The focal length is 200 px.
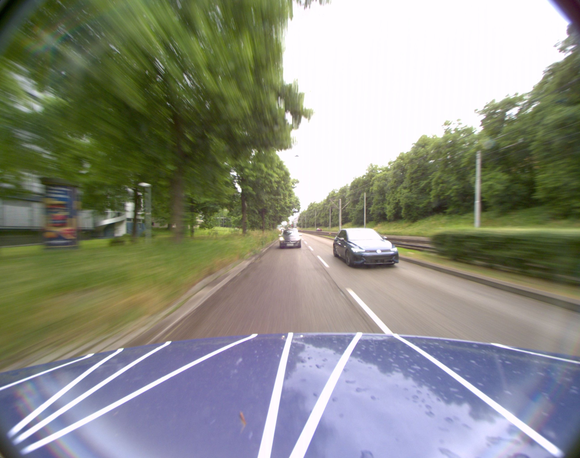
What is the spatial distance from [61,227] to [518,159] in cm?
4296

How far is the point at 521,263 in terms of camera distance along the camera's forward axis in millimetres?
5411

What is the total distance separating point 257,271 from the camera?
321 inches

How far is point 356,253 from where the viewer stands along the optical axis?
8259 mm

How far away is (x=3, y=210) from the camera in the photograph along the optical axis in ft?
63.1

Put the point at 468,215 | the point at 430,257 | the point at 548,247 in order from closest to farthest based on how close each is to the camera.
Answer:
the point at 548,247
the point at 430,257
the point at 468,215

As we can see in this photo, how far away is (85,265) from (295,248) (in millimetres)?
11581

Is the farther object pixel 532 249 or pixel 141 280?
pixel 532 249

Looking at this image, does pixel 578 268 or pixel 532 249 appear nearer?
pixel 578 268

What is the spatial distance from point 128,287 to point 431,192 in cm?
4089

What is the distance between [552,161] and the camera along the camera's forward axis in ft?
65.6

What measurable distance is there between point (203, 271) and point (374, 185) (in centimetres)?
5667

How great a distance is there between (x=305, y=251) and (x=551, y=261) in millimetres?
10195

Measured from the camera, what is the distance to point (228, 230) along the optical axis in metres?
53.4

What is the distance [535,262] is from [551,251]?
0.53 metres

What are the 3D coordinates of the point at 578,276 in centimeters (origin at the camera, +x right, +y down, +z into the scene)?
(622, 98, 441)

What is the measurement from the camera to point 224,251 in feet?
25.7

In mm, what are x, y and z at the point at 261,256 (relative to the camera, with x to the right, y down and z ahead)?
(-1755, 1491, 12047)

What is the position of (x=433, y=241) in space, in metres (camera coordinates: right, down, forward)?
(6.08, 0.42, 8.67)

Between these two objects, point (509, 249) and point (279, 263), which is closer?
point (509, 249)

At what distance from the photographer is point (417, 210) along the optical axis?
3855cm

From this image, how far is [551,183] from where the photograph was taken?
752 inches

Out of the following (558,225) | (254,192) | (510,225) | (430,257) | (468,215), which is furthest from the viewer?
(468,215)
